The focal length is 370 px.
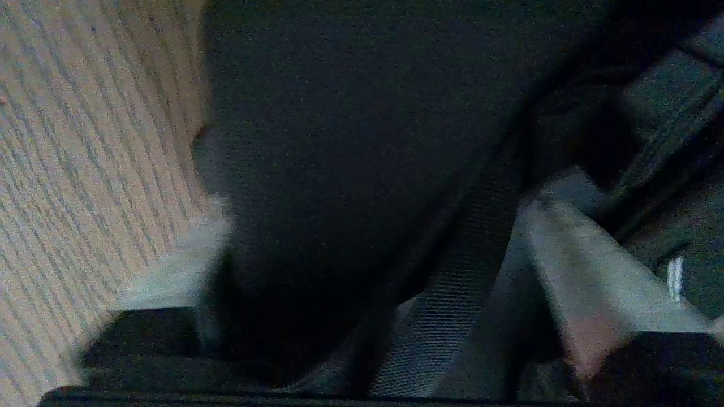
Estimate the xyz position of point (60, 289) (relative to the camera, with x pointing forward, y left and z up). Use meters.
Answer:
(0.137, 0.113, -0.029)

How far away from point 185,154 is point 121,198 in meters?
0.028

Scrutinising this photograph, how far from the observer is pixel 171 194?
0.137 meters

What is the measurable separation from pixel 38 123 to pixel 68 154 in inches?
0.45

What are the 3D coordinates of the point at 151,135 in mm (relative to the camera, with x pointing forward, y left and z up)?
(127, 73, 27)

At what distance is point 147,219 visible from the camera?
0.138 metres

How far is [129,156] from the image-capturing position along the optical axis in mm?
128

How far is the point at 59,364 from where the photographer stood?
148 mm

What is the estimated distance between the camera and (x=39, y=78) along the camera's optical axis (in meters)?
0.112

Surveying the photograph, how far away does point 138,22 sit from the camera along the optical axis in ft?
0.375

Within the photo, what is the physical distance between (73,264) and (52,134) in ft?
0.158

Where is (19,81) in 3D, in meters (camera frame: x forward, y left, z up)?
(0.110, 0.103, 0.040)

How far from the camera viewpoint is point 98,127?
0.121m

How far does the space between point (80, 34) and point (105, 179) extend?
0.152ft

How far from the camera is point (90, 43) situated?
0.368 ft

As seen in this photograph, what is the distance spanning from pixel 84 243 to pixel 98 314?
3.2 cm

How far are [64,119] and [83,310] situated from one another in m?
0.074

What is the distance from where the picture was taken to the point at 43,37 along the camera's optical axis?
108mm
